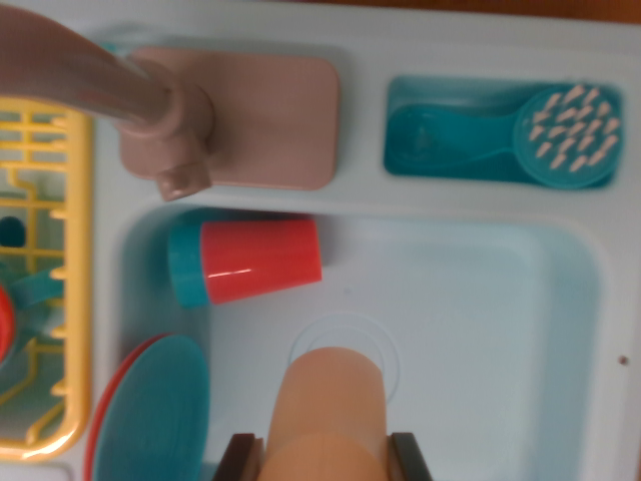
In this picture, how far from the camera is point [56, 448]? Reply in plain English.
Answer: Point [56, 448] has a depth from the camera of 10.3 inches.
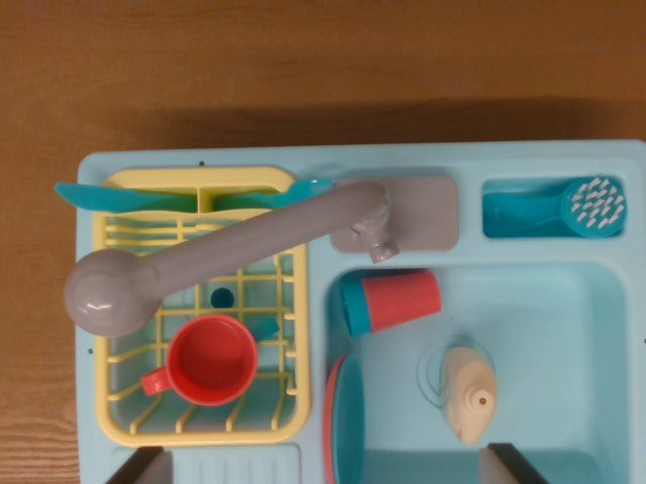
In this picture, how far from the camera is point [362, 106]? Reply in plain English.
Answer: Point [362, 106] has a depth from the camera of 20.4 inches.
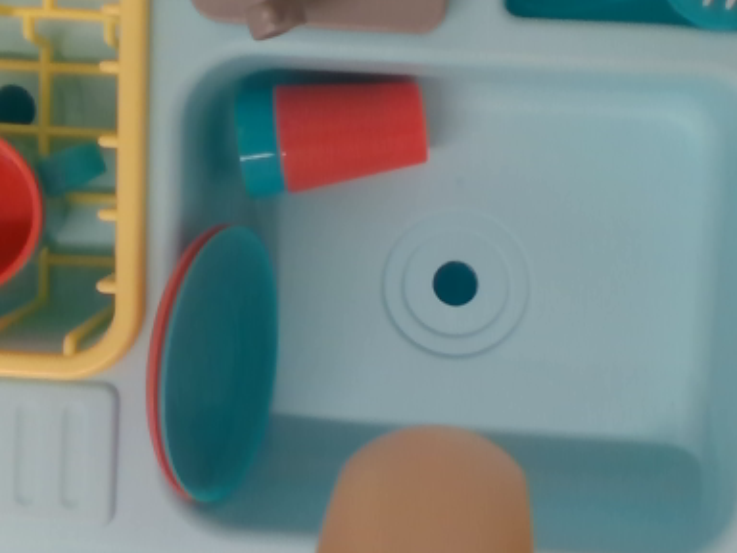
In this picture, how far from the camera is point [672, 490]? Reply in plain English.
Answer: Point [672, 490] has a depth from the camera of 18.0 inches.
